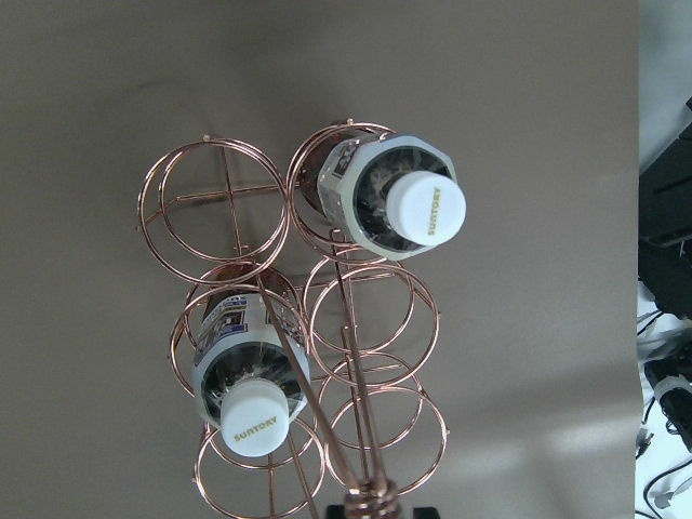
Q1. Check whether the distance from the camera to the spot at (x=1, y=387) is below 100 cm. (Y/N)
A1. Y

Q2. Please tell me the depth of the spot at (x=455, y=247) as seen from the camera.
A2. ~44.5 cm

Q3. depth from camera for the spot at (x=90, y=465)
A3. ~48.2 cm

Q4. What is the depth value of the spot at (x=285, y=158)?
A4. ~40.6 cm

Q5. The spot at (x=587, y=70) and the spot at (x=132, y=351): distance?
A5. ~45.3 cm

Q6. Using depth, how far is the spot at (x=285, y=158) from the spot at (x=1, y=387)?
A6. ~32.7 cm

